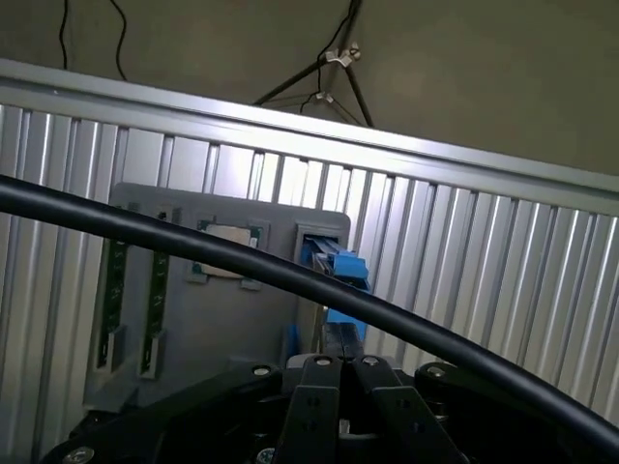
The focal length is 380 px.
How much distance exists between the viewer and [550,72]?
4.075 feet

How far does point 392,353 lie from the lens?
356 millimetres

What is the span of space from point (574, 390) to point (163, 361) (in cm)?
39.4

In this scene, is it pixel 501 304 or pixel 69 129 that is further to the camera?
pixel 501 304

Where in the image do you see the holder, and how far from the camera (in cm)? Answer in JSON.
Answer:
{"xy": [232, 330], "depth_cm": 33.7}

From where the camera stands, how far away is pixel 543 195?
35.5 cm

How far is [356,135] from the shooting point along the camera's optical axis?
0.338 meters

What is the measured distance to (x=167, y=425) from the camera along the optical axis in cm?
8.2

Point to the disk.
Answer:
(338, 273)

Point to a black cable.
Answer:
[193,246]

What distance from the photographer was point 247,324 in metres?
0.337

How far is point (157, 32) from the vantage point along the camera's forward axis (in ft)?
3.639

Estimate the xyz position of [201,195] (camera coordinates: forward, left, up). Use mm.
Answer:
(327, 92, 35)

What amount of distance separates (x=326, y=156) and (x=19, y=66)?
0.875ft

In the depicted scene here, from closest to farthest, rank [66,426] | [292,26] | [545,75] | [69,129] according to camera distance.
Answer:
[69,129] → [66,426] → [292,26] → [545,75]

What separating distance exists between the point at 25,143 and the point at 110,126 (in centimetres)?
7.3

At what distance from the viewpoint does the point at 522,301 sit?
1.186 ft

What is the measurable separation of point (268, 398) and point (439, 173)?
0.966ft

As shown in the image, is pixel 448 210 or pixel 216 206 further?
pixel 448 210

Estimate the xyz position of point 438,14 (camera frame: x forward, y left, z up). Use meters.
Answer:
(1.205, -0.414, 0.711)
